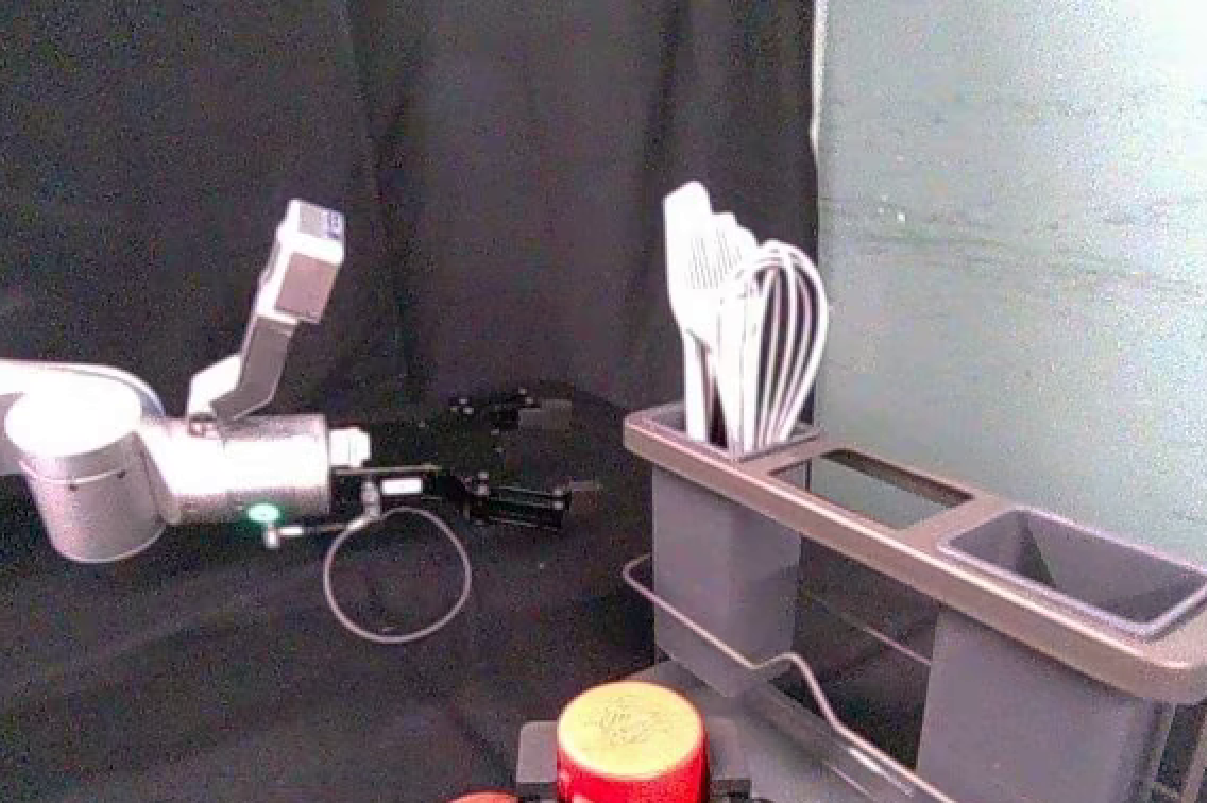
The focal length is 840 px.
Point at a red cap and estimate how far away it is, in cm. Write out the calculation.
Position in the image: (627, 738)
Endpoints: (559, 775), (704, 775)
Size in pixels = 704 − 559 = 145 px
Real size ≈ 2.4 cm
Distance = focal length × real size ÷ size in pixels = 840 × 2.4 ÷ 145 = 13.9 cm
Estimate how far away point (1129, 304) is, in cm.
72.0
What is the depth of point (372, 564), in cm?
59.5
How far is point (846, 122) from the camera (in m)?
0.921
